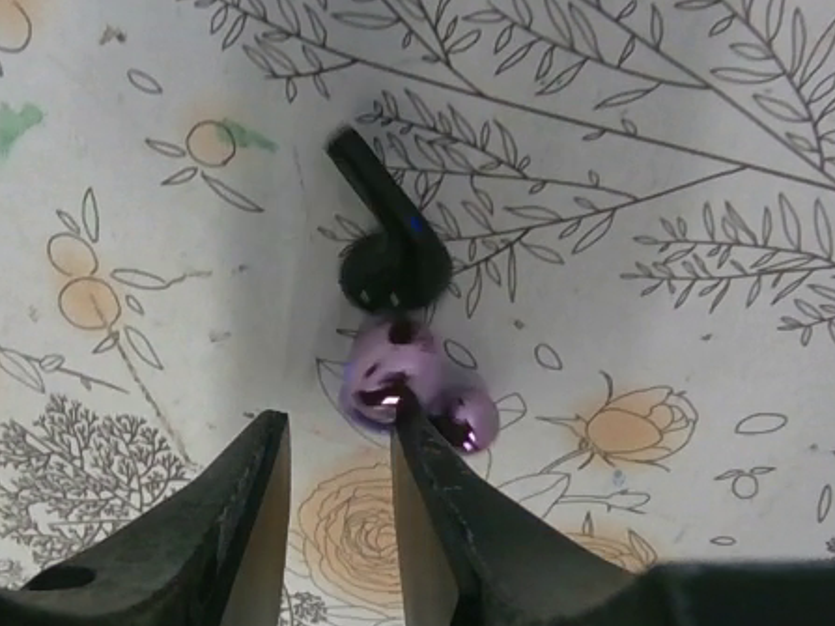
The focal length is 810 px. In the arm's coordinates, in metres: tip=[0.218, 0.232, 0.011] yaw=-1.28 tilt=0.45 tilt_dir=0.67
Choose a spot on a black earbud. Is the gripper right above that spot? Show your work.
Black earbud: pixel (398, 260)
Going straight down, the gripper lands at: (343, 418)
Gap right in the picture ≈ 0.010 m
Gap up in the picture ≈ 0.033 m
Picture right, in the arm's axes = (cos(yaw), sin(yaw)) = (cos(-1.28), sin(-1.28)) = (0.287, -0.958)
Picture up, in the arm's axes = (-sin(yaw), cos(yaw)) = (0.958, 0.287)
Move = gap right × picture right + gap up × picture up = 0.010 × (0.287, -0.958) + 0.033 × (0.958, 0.287) = (0.034, 0.000) m
New position = tip + move = (0.218, 0.232) + (0.034, 0.000) = (0.252, 0.232) m
Distance to move = √(0.034² + 0.000²) = 0.034 m
Lined up (within 0.02 m)? 0.034 ≥ 0.02, so no
